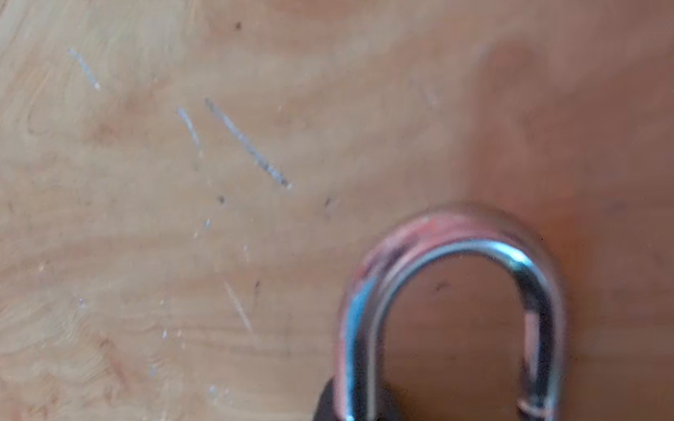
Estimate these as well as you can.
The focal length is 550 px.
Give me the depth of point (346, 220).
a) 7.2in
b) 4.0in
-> b)
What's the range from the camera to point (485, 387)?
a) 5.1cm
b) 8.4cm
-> b)
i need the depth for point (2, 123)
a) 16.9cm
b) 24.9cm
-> b)
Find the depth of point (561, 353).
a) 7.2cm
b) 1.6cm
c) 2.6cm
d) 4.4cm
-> a)
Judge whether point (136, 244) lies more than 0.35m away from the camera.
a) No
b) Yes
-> a)
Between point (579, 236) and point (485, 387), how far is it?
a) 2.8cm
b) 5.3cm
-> a)
